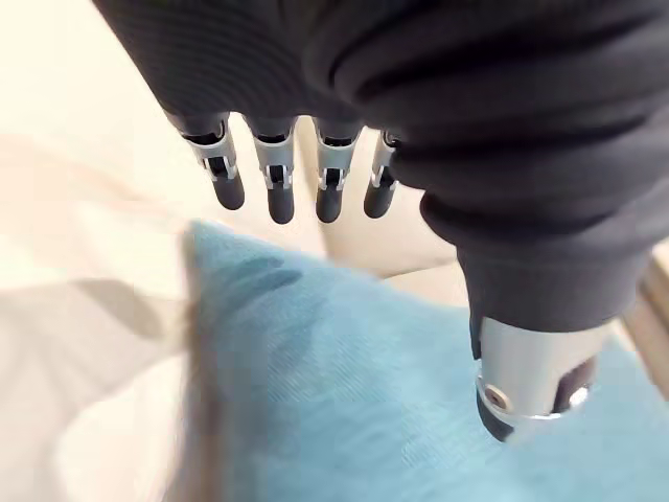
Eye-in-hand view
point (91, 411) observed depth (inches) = 5
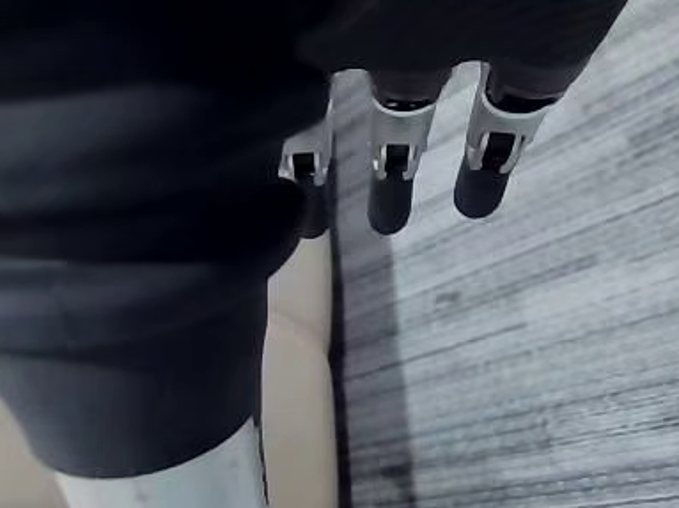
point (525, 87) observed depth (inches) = 5
